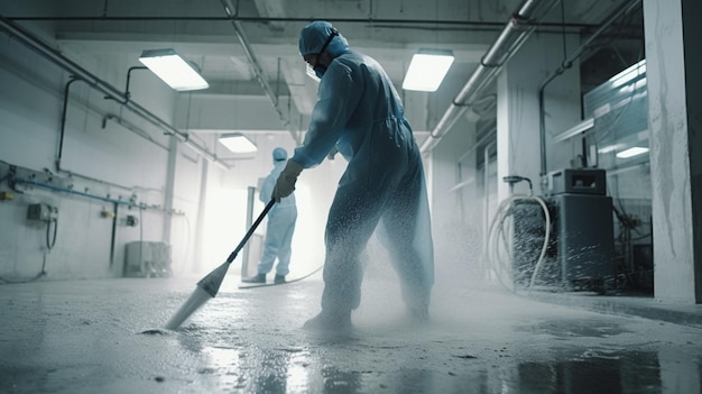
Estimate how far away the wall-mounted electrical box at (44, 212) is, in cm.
417.4
